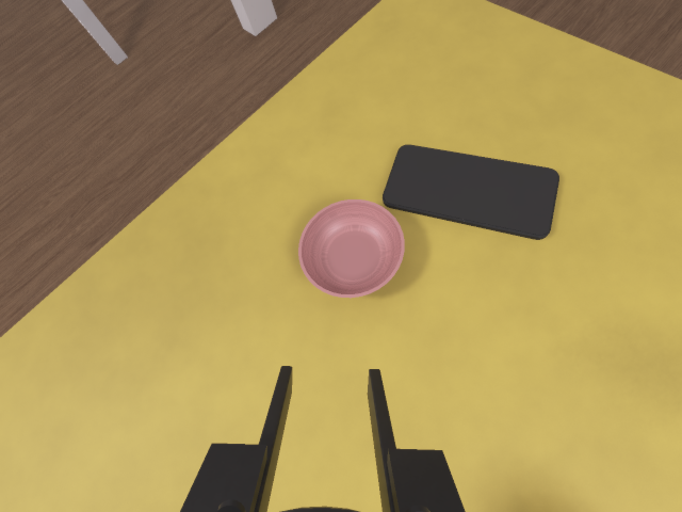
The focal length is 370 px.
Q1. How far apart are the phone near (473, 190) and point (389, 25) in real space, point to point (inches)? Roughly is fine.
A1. 11 inches

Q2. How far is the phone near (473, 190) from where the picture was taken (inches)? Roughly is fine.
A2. 15 inches

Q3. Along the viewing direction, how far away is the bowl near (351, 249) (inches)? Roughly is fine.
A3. 15 inches

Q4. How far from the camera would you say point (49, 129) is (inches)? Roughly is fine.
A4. 69 inches

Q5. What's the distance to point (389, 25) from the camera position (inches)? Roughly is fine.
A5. 19 inches

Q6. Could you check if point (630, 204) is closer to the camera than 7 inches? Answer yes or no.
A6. no

